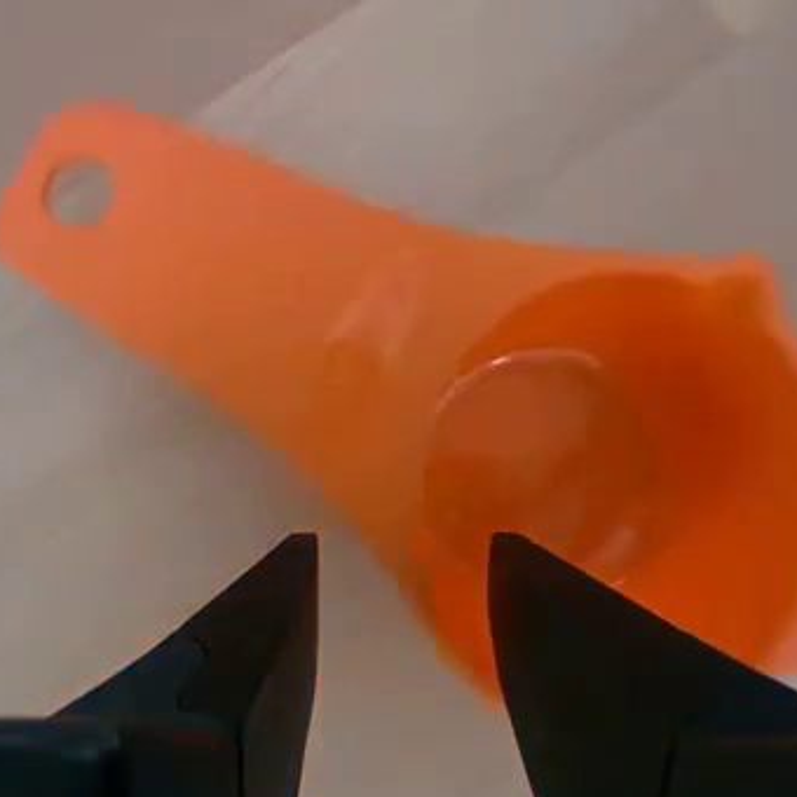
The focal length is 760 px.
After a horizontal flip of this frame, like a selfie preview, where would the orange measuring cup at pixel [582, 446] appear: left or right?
left
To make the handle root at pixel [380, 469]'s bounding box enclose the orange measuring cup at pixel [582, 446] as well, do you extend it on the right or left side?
right
